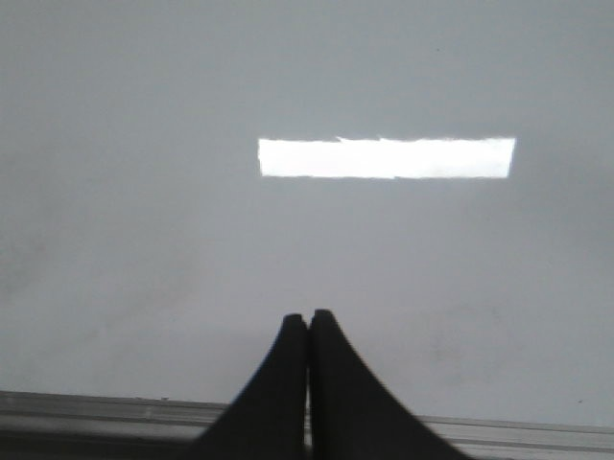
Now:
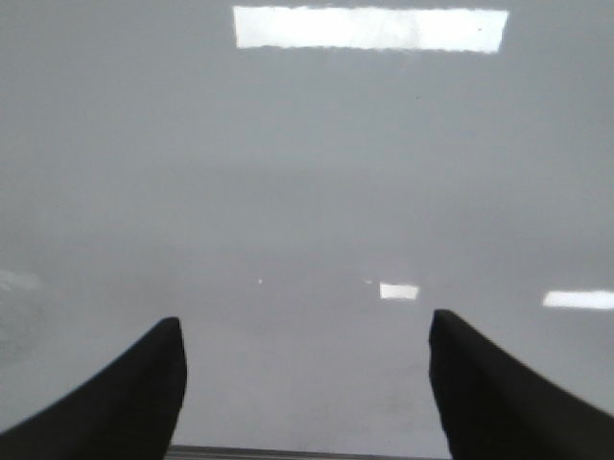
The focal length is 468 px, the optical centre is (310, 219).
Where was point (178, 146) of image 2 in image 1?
[209, 91]
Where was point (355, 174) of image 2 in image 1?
[385, 112]
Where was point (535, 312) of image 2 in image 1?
[599, 246]
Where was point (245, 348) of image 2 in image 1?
[266, 286]
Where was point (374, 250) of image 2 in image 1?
[409, 183]
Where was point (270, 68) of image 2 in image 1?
[300, 25]
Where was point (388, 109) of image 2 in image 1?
[415, 56]
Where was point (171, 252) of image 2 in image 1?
[193, 187]
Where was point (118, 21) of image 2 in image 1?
out of view
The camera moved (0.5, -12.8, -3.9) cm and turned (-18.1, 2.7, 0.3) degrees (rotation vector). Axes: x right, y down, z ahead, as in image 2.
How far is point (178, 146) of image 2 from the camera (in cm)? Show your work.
Match in image 1: (209, 91)
Lens distortion: small
With the camera's turn undone = (209, 91) rotated by (18.1, -2.7, -0.3) degrees = (166, -92)
Disparity in y = -92 - 146 = -238 px
Pixels from centre = -92 - 219 = -311 px
Depth = (focal length * move down - pixels from centre * move ahead) / disparity = (468 * (-12.8) - (-311) * (-3.9)) / (-238) = (-5990.4 - 1212.9) / (-238) = -7203.3 / (-238) = 30.3 cm
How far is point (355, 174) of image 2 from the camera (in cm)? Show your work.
Match in image 1: (385, 112)
Lens distortion: small
With the camera's turn undone = (385, 112) rotated by (18.1, -2.7, -0.3) degrees = (370, -61)
Disparity in y = -61 - 174 = -235 px
Pixels from centre = -61 - 219 = -280 px
Depth = (focal length * move down - pixels from centre * move ahead) / disparity = (468 * (-12.8) - (-280) * (-3.9)) / (-235) = (-5990.4 - 1092) / (-235) = -7082.4 / (-235) = 30.1 cm
